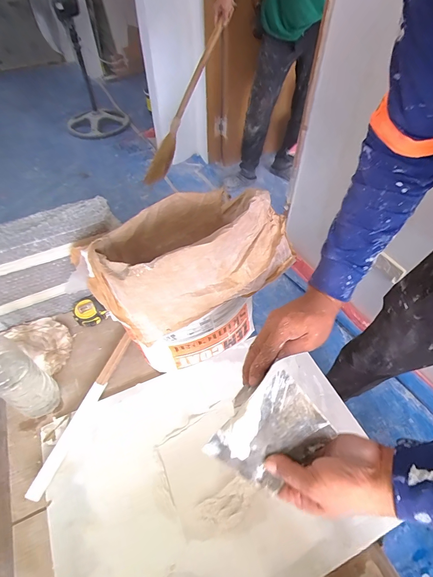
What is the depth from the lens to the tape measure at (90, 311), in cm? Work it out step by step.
Edges: (75, 321), (101, 304)
Physical size across the line of sight ≈ 7.4 cm
Size in pixels = √((101 - 75)² + (321 - 304)²) = 31 px
Focal length ≈ 310 px
Depth = focal length · physical size / size in pixels = 310 · 7.4 / 31 = 74.0 cm
